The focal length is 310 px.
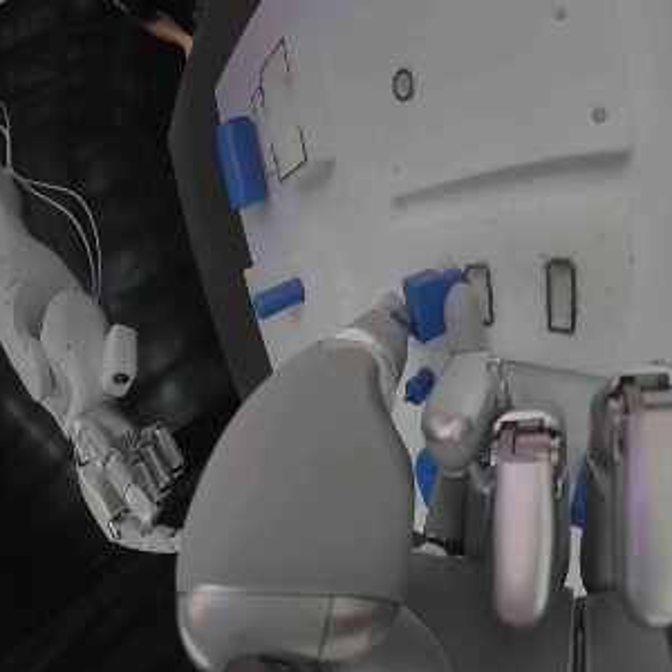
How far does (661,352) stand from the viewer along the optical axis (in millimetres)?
68

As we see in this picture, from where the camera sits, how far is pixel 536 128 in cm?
8.3

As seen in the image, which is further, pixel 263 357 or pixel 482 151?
pixel 263 357

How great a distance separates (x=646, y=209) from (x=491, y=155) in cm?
5.9

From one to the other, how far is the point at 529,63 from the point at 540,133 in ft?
0.070

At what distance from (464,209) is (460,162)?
18mm

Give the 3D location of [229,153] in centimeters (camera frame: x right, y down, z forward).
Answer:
(-8.6, -11.3, 22.4)

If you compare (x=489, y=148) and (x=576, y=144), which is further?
(x=489, y=148)

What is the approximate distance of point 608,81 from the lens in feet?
0.195

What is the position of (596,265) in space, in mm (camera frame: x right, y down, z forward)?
(87, -23, 79)

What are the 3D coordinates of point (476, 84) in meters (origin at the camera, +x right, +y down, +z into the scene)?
(0.048, -0.079, 0.095)

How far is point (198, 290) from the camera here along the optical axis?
3.248 feet

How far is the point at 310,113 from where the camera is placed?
16.7 centimetres

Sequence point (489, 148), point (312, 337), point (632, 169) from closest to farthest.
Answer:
1. point (632, 169)
2. point (489, 148)
3. point (312, 337)

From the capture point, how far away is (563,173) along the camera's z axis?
0.280 ft

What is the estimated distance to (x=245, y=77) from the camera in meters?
0.231

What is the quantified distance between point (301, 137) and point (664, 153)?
0.171 metres

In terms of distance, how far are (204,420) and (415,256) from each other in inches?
42.90

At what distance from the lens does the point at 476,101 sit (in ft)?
0.321

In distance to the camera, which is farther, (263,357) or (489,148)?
(263,357)

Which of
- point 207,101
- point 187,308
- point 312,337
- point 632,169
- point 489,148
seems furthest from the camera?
point 187,308

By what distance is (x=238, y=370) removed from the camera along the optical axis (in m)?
0.475

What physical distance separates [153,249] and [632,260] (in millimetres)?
1078
